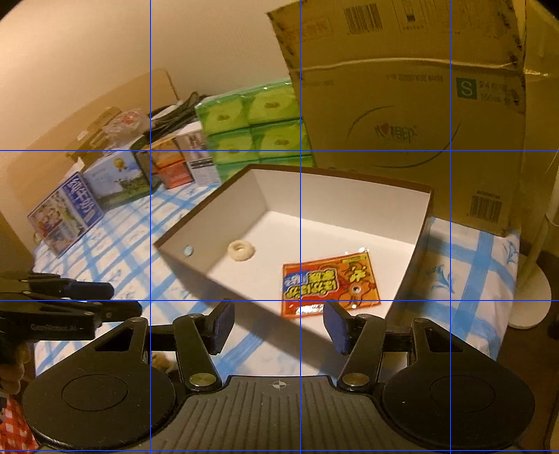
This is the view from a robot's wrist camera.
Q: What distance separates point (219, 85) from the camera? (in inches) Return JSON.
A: {"estimate_in": 51.4}
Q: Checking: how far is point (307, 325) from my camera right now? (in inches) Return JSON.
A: {"estimate_in": 13.3}
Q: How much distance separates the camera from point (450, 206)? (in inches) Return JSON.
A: {"estimate_in": 14.6}
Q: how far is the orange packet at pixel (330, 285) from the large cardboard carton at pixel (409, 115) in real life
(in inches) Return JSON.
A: {"estimate_in": 11.1}
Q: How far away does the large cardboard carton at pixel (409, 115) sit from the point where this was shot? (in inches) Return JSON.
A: {"estimate_in": 12.6}
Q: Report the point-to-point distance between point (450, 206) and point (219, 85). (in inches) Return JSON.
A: {"estimate_in": 55.8}
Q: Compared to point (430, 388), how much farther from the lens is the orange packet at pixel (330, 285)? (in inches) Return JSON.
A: {"estimate_in": 12.9}
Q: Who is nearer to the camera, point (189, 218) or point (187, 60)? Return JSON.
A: {"estimate": "point (189, 218)"}
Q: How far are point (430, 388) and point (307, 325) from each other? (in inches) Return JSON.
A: {"estimate_in": 11.8}
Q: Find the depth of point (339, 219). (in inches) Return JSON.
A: {"estimate_in": 17.8}
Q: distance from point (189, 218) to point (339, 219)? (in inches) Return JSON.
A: {"estimate_in": 10.2}
